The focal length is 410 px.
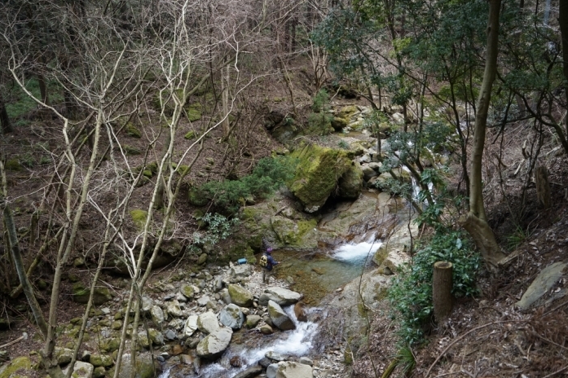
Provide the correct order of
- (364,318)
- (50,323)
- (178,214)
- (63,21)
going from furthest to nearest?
(178,214)
(63,21)
(364,318)
(50,323)

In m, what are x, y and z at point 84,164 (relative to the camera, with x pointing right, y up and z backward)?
(-5.11, 0.62, -10.60)

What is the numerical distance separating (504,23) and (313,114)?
33.4ft

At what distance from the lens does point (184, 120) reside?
49.7 ft

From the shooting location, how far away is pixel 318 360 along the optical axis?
729 cm

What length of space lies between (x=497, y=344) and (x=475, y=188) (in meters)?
1.80

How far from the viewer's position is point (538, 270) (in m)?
4.42

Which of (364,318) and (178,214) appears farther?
(178,214)

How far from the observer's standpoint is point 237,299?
892 centimetres

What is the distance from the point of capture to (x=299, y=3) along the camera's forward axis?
12617mm

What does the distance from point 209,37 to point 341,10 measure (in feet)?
12.3

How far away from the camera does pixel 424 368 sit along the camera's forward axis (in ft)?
14.7

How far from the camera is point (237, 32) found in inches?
452

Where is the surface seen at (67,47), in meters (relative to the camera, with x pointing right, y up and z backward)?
(-5.18, 3.38, -9.90)

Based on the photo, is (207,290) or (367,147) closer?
(207,290)

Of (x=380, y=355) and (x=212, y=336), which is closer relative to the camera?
(x=380, y=355)

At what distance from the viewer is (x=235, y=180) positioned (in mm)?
11915

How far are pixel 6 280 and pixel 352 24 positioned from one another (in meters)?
7.92

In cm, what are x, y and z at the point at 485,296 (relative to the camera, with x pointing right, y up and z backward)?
(225, -120, -463)

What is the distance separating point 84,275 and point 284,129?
8739 mm

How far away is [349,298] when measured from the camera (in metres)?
8.29

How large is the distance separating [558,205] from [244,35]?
26.0 feet

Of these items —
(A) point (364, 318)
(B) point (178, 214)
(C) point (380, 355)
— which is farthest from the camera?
(B) point (178, 214)
